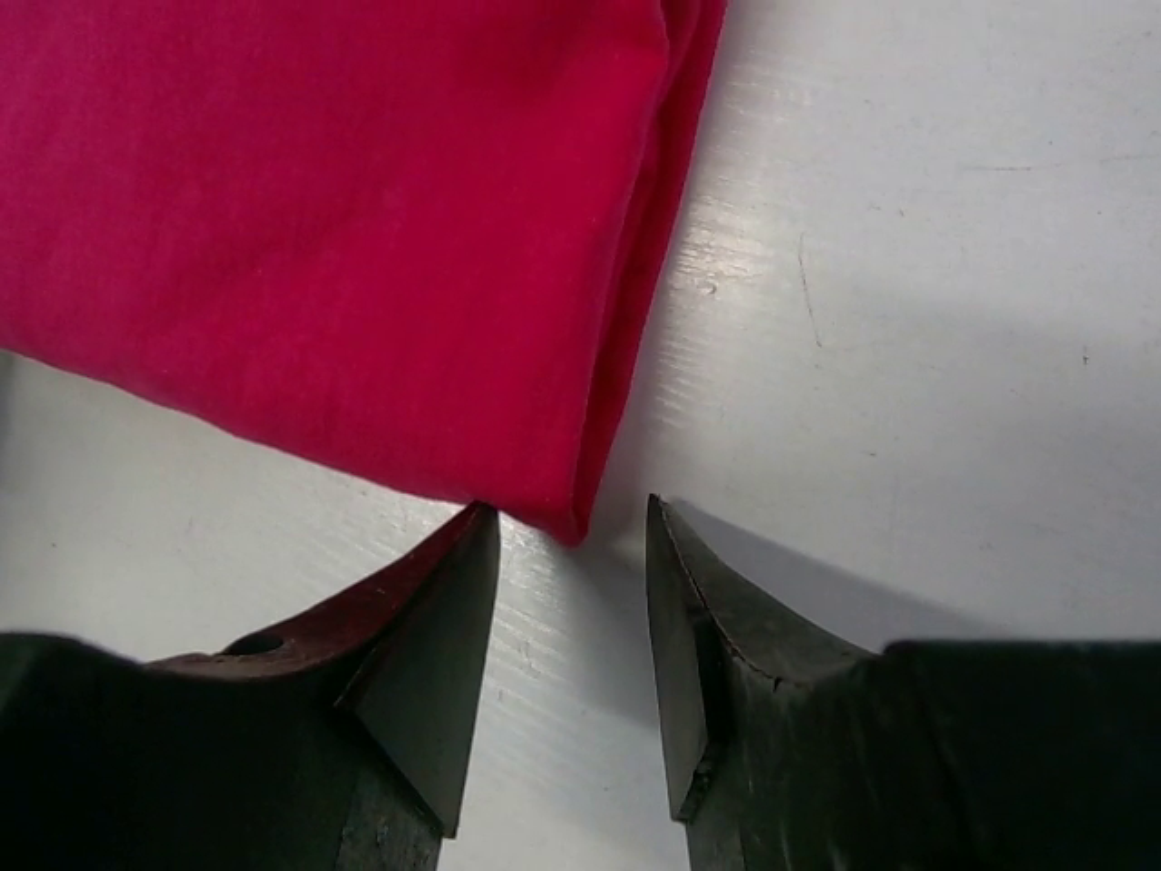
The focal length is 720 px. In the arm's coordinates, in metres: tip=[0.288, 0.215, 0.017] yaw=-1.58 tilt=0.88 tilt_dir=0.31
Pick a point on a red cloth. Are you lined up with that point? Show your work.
Red cloth: at (352, 231)
Where the gripper would land if lowered straight down: (569, 520)
Offset right in the image ≈ -0.050 m
Offset up in the image ≈ 0.063 m
Image right, in the arm's axes = (cos(yaw), sin(yaw)) = (cos(-1.58), sin(-1.58)) = (-0.009, -1.000)
Image up, in the arm's axes = (-sin(yaw), cos(yaw)) = (1.000, -0.009)
Move = offset right * image right + offset up * image up = -0.050 * (-0.009, -1.000) + 0.063 * (1.000, -0.009) = (0.063, 0.049) m
Target = tip + move = (0.288, 0.215) + (0.063, 0.049) = (0.351, 0.264) m
Length of the move = sqrt(0.063^2 + 0.049^2) = 0.080 m
Lined up (within 0.02 m)? 0.080 >= 0.02, so no
